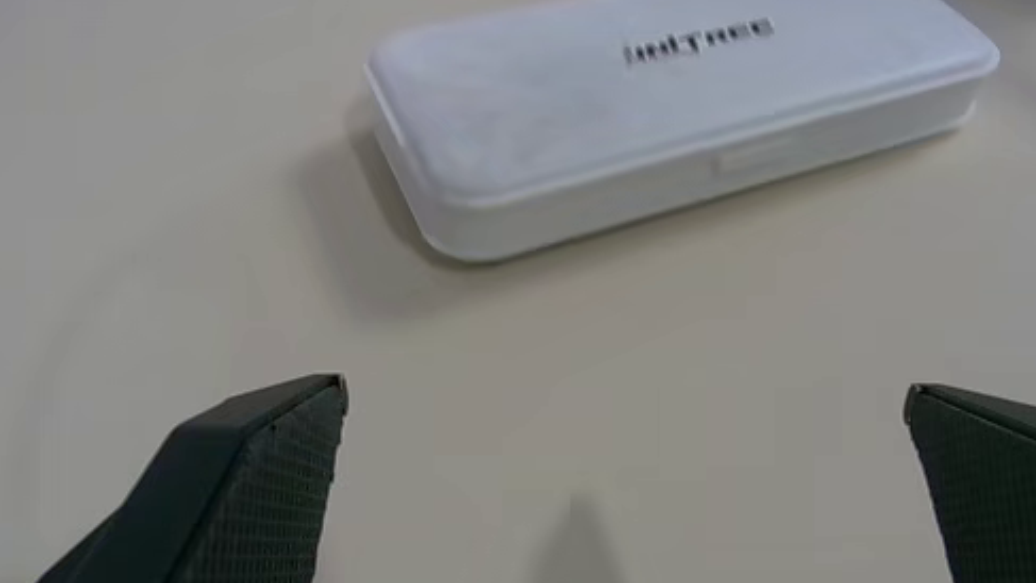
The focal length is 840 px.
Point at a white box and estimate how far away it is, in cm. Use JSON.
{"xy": [677, 88], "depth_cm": 22.1}
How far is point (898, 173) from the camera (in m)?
0.244
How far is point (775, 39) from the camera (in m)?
0.236
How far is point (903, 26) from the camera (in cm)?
24.2
